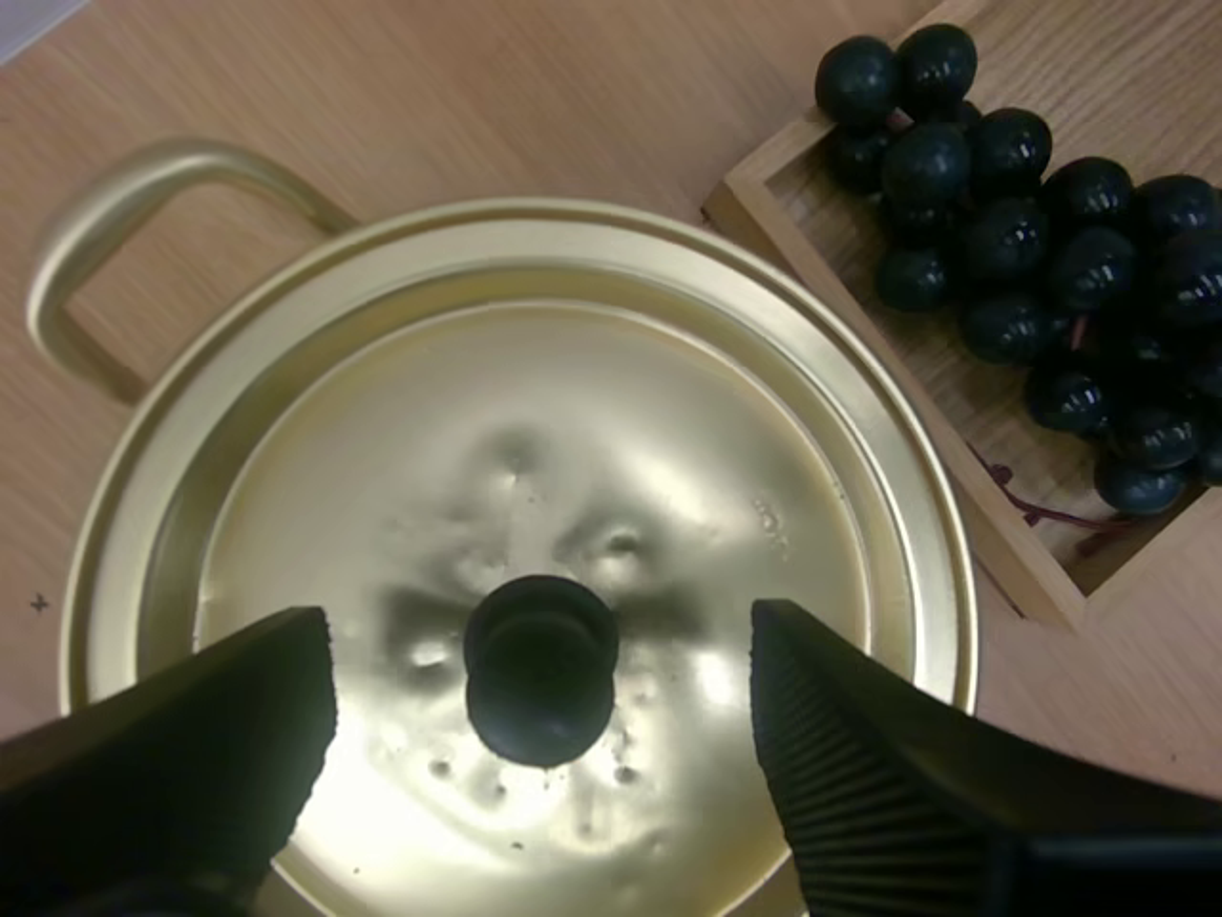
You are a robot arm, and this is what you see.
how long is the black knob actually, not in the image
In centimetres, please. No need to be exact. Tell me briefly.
Approximately 3 centimetres.
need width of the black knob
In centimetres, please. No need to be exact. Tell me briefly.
Maybe 2 centimetres.
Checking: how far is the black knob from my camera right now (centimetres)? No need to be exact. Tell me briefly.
Somewhere near 11 centimetres.
